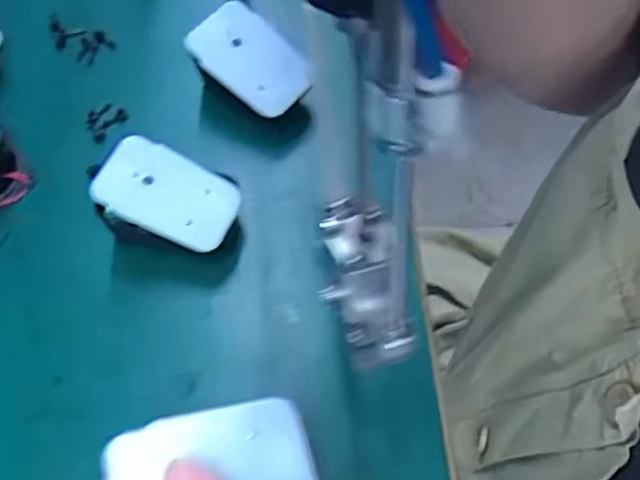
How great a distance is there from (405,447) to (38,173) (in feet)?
0.831

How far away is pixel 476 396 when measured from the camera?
0.340 meters

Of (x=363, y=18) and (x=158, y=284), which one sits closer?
(x=363, y=18)

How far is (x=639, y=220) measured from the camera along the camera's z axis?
0.243 m

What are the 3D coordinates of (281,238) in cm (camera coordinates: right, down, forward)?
(-2.2, -0.1, 39.2)

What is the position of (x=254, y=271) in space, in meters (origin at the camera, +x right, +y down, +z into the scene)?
(-0.036, 0.017, 0.382)

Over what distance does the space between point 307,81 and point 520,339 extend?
0.193 meters

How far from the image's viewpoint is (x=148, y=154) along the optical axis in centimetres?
36.5

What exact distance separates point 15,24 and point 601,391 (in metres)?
0.448

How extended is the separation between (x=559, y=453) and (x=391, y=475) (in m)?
0.098

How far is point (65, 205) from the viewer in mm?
394

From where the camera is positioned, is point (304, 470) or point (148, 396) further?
point (148, 396)

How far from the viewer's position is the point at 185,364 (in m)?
0.347

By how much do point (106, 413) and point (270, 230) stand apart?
13.1cm

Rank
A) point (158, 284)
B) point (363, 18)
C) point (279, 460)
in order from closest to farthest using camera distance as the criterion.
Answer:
point (363, 18)
point (279, 460)
point (158, 284)

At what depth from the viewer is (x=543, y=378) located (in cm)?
28.1

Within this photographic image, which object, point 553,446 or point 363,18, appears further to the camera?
point 553,446

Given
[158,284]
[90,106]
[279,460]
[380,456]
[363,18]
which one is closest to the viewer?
[363,18]

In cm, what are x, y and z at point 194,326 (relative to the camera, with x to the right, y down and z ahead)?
(-6.4, 4.4, 36.1)

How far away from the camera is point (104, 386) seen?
33.9cm

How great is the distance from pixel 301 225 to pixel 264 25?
0.117m

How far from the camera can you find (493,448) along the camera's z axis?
0.301m

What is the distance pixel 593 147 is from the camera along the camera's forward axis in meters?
0.276
